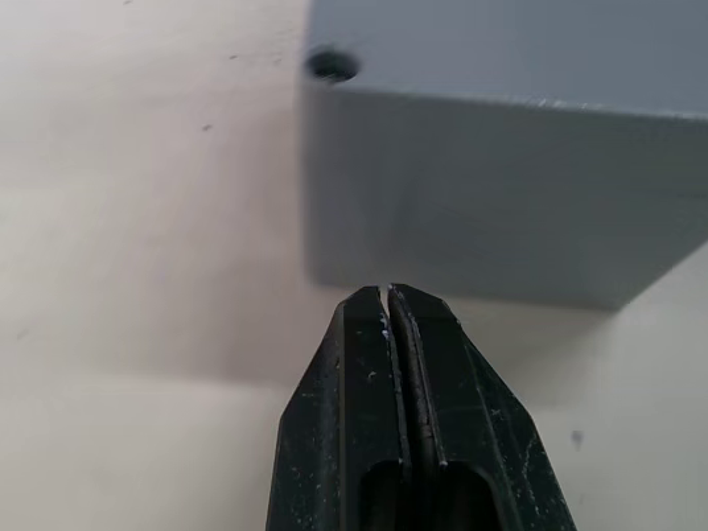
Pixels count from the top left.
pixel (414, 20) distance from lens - 84 millimeters
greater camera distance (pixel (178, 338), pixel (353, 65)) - Pixel (178, 338)
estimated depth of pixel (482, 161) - 84 millimeters
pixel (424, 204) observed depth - 93 millimeters
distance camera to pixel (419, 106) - 77 millimeters
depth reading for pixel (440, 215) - 96 millimeters
